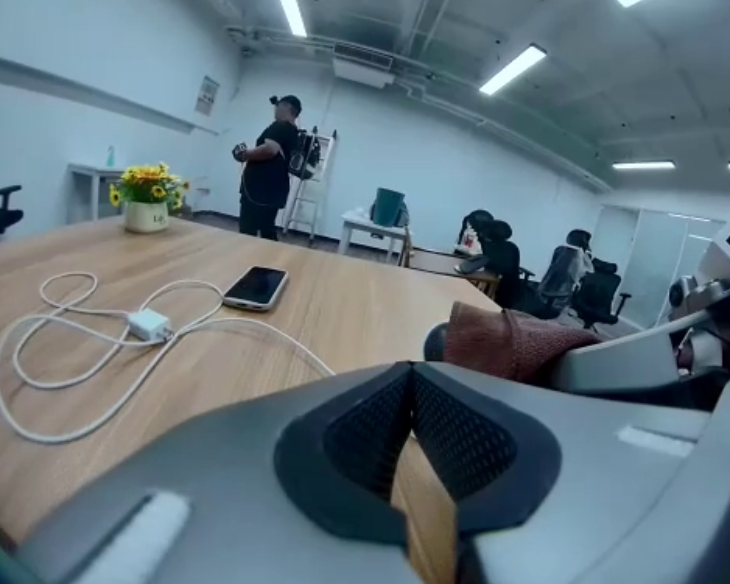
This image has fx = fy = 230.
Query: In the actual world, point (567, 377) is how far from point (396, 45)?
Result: About 14.6 feet
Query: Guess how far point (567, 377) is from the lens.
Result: About 0.4 feet
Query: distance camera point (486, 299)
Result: About 2.1 feet
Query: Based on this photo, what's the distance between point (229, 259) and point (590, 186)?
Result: About 22.1 feet
